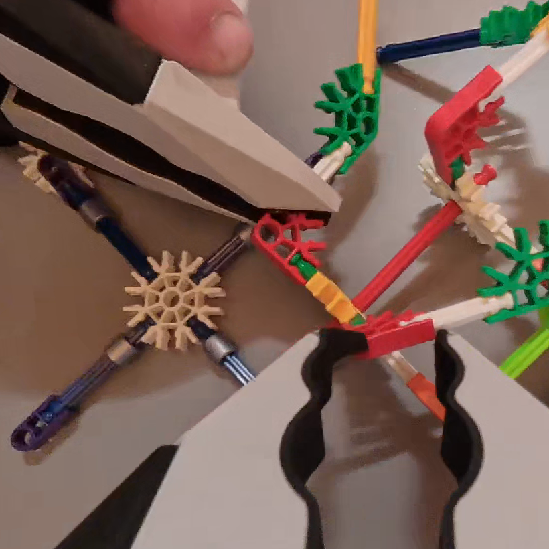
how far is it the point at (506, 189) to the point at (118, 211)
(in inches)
Around 6.1 inches.
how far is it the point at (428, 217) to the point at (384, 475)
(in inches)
Around 3.9 inches.
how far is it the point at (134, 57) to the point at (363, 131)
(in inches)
Around 2.9 inches.
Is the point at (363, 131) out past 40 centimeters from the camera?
no
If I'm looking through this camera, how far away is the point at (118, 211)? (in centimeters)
Close to 24.6 centimeters.
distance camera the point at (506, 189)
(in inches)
The depth is 7.9 inches.
